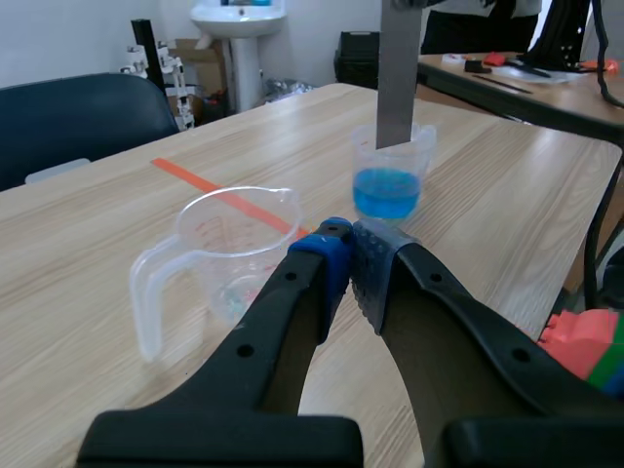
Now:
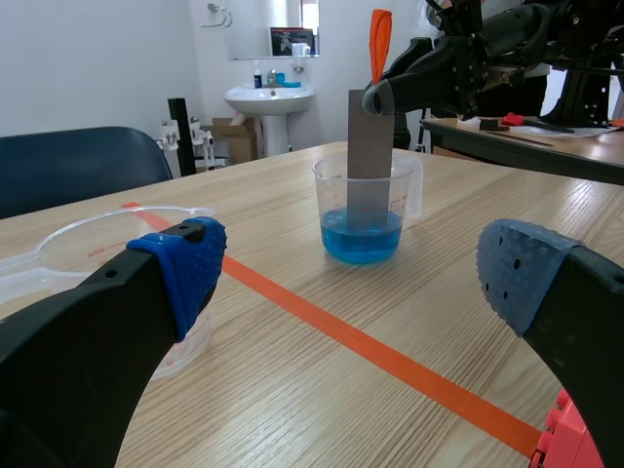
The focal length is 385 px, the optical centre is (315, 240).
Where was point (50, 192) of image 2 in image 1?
[63, 144]
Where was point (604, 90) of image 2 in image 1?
[580, 30]
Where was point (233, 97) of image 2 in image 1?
[200, 17]
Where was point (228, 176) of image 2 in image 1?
[241, 126]
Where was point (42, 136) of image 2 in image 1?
[47, 87]
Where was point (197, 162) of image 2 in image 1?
[167, 90]
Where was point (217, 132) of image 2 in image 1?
[184, 56]
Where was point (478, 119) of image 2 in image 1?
[461, 58]
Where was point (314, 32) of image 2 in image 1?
out of view
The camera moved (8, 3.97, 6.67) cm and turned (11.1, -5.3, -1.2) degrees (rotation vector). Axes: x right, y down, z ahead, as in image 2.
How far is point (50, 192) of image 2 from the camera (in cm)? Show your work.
Match in image 1: (63, 144)
Lens distortion: small
Corrected for the turn = (63, 144) rotated by (-11.1, 5.3, 1.2) degrees = (118, 219)
Shift in x = 118 − 50 = 68 px
Pixels from centre = 118 − 315 = -197 px
Depth = (focal length × move right − pixels from centre × move ahead) ÷ shift = (385 × 8 − (-197) × 6.67) ÷ 68 = (3080 − (-1313.99)) ÷ 68 = 4393.99 ÷ 68 = 64.6 cm
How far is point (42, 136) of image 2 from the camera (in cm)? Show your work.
Match in image 1: (47, 87)
Lens distortion: small
Corrected for the turn = (47, 87) rotated by (-11.1, 5.3, 1.2) degrees = (111, 169)
Shift in x = 111 − 42 = 69 px
Pixels from centre = 111 − 315 = -204 px
Depth = (focal length × move right − pixels from centre × move ahead) ÷ shift = (385 × 8 − (-204) × 6.67) ÷ 69 = (3080 − (-1360.68)) ÷ 69 = 4440.68 ÷ 69 = 64.4 cm
